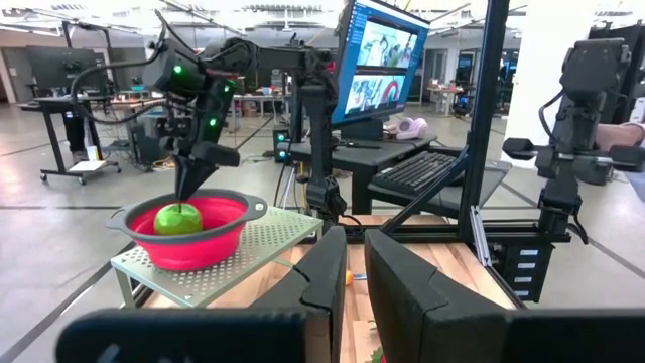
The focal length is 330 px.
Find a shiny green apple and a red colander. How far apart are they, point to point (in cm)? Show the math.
Shiny green apple: pixel (177, 220), depth ≈ 44.0 cm
Red colander: pixel (184, 252), depth ≈ 41.0 cm
Offset in the image plane ≈ 4.4 cm
Depth offset = 44.0 − 41.0 = 3.0 cm
Straight-line distance = √(offset in the image plane² + depth offset²) = √(4.4² + 3.0²) = 5.3 cm
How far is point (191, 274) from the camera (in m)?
0.422
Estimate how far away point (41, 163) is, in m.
3.204
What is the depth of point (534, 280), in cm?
72.8
